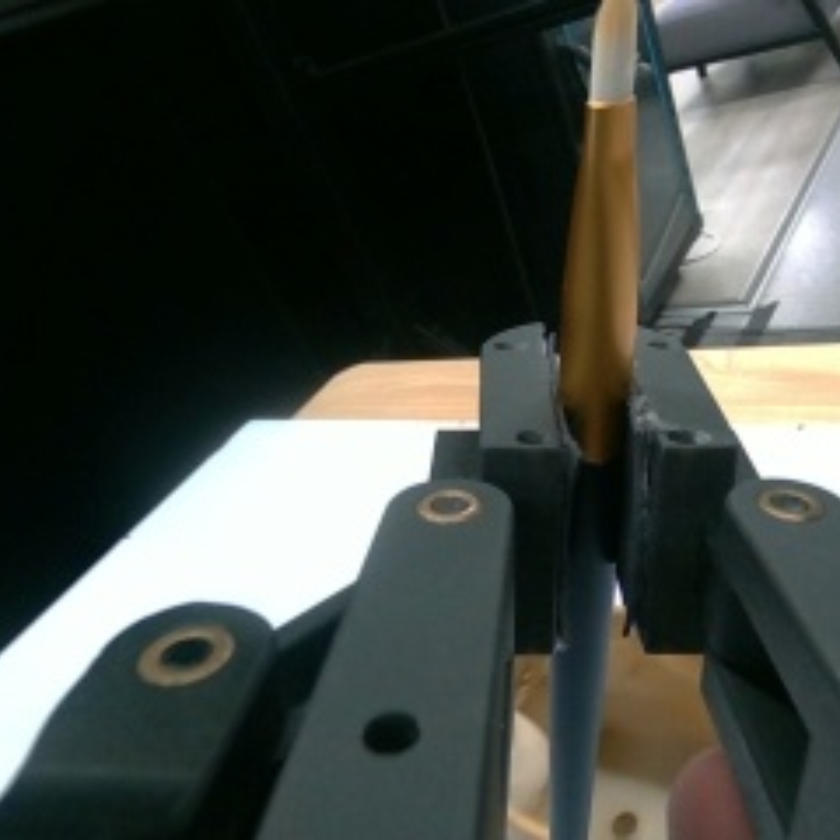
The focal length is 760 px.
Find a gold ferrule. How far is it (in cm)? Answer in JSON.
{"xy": [600, 288], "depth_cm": 9.0}
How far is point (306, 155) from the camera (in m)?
1.35
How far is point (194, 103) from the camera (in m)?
1.23
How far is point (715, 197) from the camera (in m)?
2.49
